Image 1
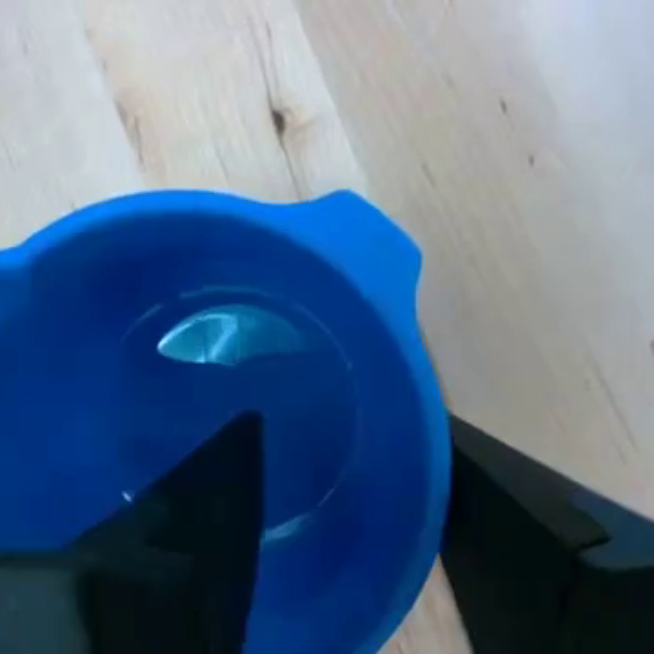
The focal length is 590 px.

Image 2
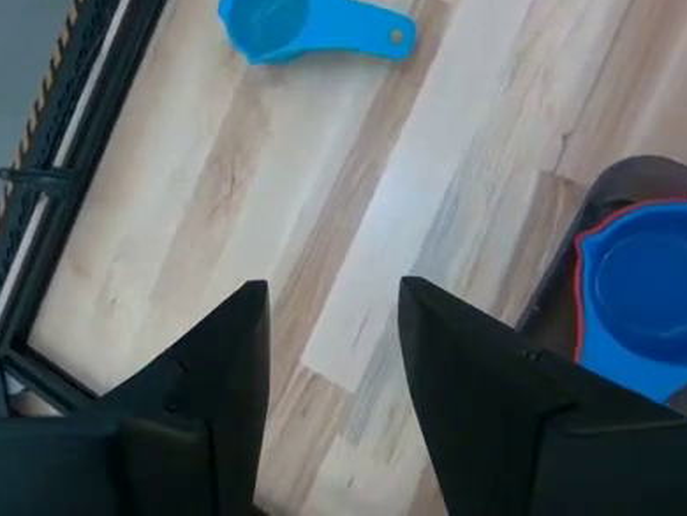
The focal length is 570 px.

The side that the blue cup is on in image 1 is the left.
